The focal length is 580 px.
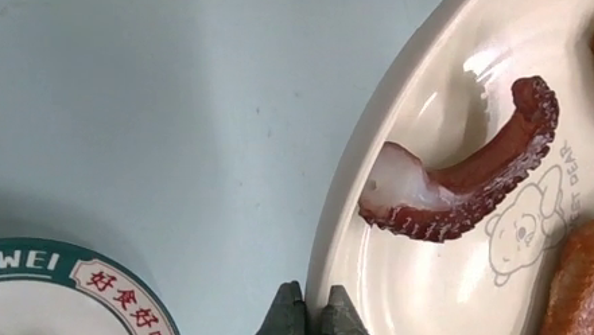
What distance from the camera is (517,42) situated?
152 mm

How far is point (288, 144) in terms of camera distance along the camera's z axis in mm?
425

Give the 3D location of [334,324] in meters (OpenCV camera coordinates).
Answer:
(0.007, 0.029, 0.106)

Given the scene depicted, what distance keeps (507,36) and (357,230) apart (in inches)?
2.48

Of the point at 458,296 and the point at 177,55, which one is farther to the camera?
the point at 177,55

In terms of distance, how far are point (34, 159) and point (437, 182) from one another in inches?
10.68

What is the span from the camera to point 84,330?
1.133ft

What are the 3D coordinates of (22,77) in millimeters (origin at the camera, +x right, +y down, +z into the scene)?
(-154, -50, 338)

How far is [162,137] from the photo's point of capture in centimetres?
37.8

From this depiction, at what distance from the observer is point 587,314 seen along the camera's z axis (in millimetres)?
189

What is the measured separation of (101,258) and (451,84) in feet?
0.830

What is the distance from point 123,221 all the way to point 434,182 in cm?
26.7

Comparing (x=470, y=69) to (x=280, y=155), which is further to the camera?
(x=280, y=155)

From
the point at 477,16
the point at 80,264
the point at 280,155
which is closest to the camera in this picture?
the point at 477,16

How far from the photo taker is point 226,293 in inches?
15.72

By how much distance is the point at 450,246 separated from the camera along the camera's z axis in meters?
0.166

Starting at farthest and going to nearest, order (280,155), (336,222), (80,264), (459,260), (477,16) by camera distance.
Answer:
(280,155) > (80,264) > (459,260) > (477,16) > (336,222)

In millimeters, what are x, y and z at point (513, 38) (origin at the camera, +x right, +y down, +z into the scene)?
(56, -33, 150)

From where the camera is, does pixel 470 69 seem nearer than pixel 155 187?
Yes

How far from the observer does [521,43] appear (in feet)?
0.501

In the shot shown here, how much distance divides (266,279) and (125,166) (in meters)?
0.126

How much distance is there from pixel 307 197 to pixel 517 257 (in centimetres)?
25.8

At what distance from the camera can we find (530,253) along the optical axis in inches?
7.26
